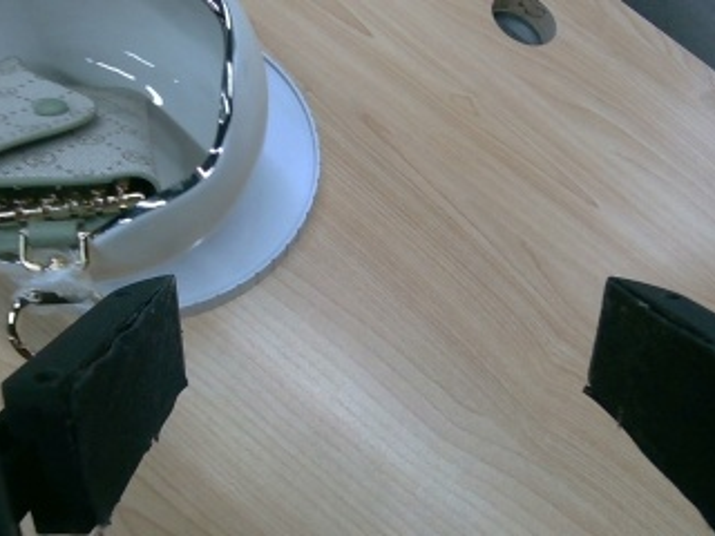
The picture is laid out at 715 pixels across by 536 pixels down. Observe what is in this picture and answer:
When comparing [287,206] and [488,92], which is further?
[488,92]

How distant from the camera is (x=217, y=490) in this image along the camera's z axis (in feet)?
0.66

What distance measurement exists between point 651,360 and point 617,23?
0.38 metres

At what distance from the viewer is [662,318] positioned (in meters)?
0.08

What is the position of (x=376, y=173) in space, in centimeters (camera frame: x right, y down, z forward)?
(1.0, -5.3, 27.1)

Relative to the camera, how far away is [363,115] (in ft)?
0.93

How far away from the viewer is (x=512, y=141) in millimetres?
302

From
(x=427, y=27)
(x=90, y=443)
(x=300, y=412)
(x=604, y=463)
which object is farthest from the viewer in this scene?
(x=427, y=27)

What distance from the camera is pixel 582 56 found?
1.135ft

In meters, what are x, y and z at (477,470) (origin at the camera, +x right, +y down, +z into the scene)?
(0.056, 0.095, 0.228)

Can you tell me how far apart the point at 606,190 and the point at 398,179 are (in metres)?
0.14

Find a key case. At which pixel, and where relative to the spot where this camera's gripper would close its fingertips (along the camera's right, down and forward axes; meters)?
(39, 144), offset (-0.104, -0.045, 0.034)

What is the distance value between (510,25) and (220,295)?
281 mm

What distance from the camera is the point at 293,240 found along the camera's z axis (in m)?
0.24

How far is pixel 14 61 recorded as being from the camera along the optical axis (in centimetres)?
18.9

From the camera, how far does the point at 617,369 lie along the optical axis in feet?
0.29

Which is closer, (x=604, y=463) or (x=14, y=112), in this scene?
(x=14, y=112)

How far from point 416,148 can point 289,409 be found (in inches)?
6.37
